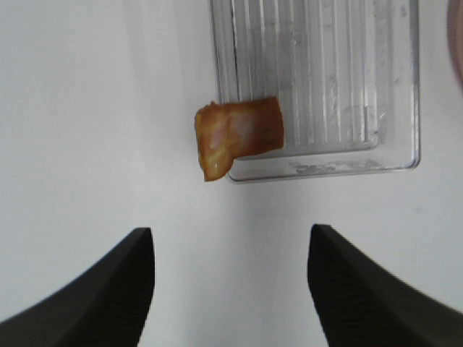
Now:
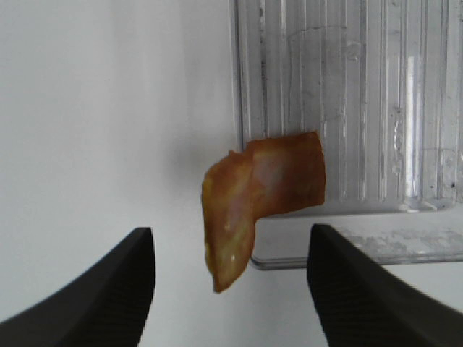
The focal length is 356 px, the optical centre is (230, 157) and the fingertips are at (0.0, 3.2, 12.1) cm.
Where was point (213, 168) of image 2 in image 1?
[200, 110]
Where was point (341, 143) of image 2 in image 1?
[293, 105]
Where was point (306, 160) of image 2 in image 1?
[269, 117]
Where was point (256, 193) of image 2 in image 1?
[234, 139]
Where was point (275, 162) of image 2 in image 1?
[246, 119]
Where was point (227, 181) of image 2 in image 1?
[210, 119]
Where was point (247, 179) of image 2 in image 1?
[224, 122]
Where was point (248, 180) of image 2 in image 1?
[225, 123]
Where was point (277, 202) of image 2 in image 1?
[249, 147]
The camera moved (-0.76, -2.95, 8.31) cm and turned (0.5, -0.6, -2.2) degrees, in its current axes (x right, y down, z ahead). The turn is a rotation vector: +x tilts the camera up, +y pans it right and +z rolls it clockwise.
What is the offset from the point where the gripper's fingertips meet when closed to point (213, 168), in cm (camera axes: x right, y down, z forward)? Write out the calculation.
In image 1: (200, 110)
Lens distortion: small
Corrected for the turn = (200, 110) rotated by (-0.5, 0.6, 2.2) degrees = (206, 112)
Parallax in y = 112 - 168 = -56 px
Pixels from centre = 112 - 157 = -45 px
Depth = (focal length * move down - pixels from centre * move ahead) / parallax = (356 * (-2.95) - (-45) * 8.31) / (-56) = (-1050.2 - (-373.95)) / (-56) = -676.25 / (-56) = 12.1 cm
Right of the camera = (x - centre x) * depth / focal length = (213 - 230) * 12.1 / 356 = -0.6 cm
Down from the camera = (y - centre y) * depth / focal length = (168 - 157) * 12.1 / 356 = 0.4 cm
From the fingertips = (right, down, depth) - fingertips = (-0.6, 0.4, 12.1) - (0.0, 3.2, 12.1) = (-0.6, -2.8, 0.0) cm
Between the fingers? no
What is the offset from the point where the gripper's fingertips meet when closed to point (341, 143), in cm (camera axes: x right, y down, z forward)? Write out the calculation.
In image 1: (293, 105)
Lens distortion: small
Corrected for the turn = (293, 105) rotated by (-0.5, 0.6, 2.2) degrees = (299, 111)
Parallax in x = 299 - 341 = -42 px
Pixels from centre = 299 - 230 = 69 px
Depth = (focal length * move right - pixels from centre * move ahead) / parallax = (356 * (-0.76) - 69 * 8.31) / (-42) = (-270.56 - 573.39) / (-42) = -843.95 / (-42) = 20.1 cm
Right of the camera = (x - centre x) * depth / focal length = (341 - 230) * 20.1 / 356 = 6.3 cm
Down from the camera = (y - centre y) * depth / focal length = (143 - 157) * 20.1 / 356 = -0.8 cm
From the fingertips = (right, down, depth) - fingertips = (6.3, -0.8, 20.1) - (0.0, 3.2, 12.1) = (6.3, -4.0, 8.0) cm
Between the fingers? no
